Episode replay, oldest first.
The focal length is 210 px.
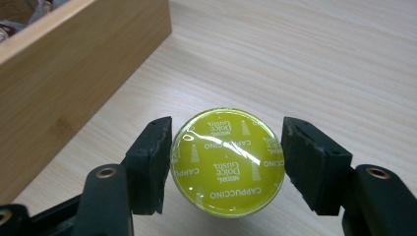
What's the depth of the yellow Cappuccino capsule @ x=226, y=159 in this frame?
About 3.3 in
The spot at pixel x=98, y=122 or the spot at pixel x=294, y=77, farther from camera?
The spot at pixel x=294, y=77
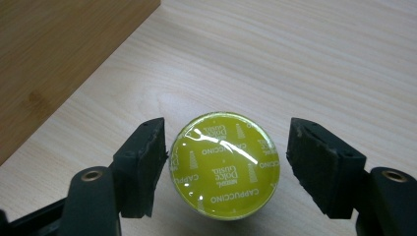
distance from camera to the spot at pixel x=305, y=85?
About 6.8 in
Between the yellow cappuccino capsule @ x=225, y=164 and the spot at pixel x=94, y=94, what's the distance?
About 4.9 in
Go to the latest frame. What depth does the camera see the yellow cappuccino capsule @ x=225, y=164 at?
About 3.3 in
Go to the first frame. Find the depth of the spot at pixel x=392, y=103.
About 7.6 in
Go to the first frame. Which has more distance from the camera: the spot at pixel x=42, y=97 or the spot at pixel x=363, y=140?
The spot at pixel x=363, y=140
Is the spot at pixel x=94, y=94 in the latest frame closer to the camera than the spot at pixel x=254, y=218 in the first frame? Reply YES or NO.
NO
